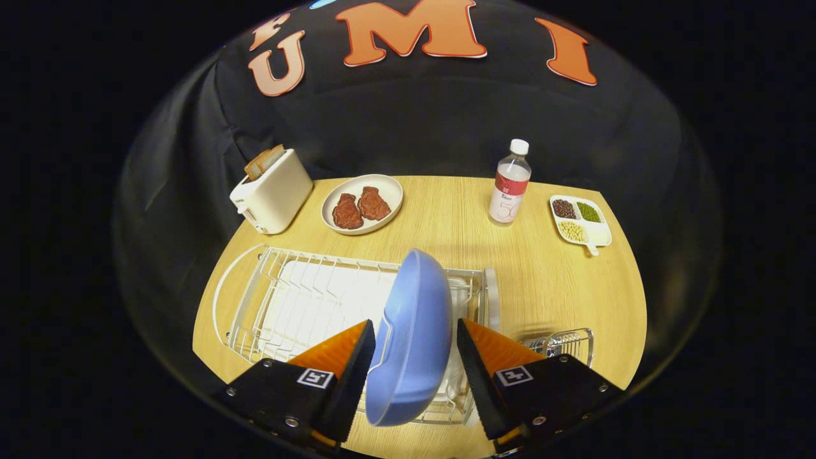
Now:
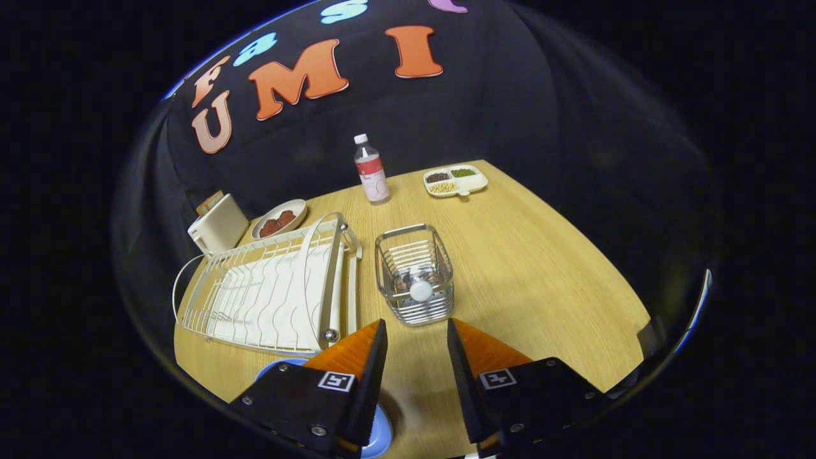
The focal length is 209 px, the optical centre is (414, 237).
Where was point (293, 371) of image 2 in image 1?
on the gripper
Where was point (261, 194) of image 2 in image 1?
[332, 151]
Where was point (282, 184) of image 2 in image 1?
[364, 147]
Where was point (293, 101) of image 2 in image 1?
[403, 52]
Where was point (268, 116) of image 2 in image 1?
[362, 63]
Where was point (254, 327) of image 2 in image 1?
hidden
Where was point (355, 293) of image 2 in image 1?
hidden
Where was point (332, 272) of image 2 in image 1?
hidden
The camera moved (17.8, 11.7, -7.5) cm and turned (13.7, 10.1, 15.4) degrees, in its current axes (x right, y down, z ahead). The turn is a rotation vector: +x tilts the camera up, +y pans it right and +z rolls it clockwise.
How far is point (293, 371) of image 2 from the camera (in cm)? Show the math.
In image 1: it moves with the camera, so can't triangulate
Depth by eye ≈ 6.2 cm
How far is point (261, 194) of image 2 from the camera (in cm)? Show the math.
In image 1: (332, 151)
Lens distortion: too large to triangulate
Depth by eye ≈ 62.9 cm
